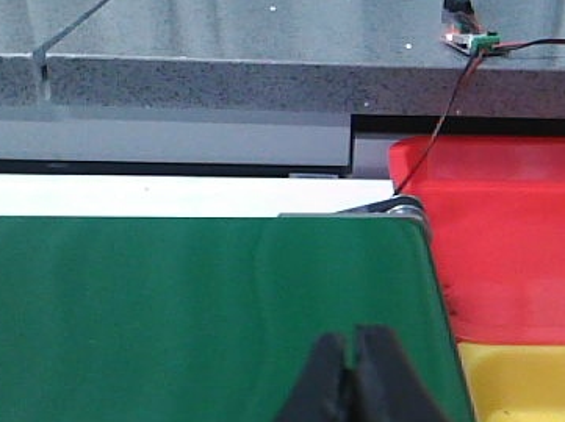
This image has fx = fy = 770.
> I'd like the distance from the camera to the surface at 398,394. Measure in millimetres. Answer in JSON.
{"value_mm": 91}
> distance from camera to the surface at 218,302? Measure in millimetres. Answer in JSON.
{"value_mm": 334}
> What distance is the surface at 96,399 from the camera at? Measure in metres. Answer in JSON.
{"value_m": 0.285}
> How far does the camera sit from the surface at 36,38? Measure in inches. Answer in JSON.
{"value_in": 23.5}
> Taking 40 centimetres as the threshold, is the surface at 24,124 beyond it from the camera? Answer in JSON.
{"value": true}
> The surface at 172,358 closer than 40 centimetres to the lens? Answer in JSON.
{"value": true}
